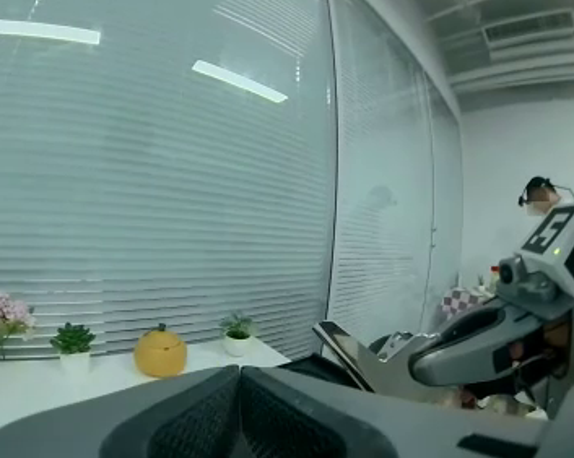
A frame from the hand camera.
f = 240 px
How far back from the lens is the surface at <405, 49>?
1.28 meters.
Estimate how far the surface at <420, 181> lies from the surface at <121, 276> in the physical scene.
1.39 meters.
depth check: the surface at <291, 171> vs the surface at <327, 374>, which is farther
The surface at <291, 171>.
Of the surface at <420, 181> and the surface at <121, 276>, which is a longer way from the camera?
The surface at <420, 181>.
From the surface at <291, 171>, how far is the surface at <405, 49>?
1.31 meters.
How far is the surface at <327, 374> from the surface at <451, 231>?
1.75 meters.
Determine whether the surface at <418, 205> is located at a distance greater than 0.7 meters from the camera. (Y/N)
Y.
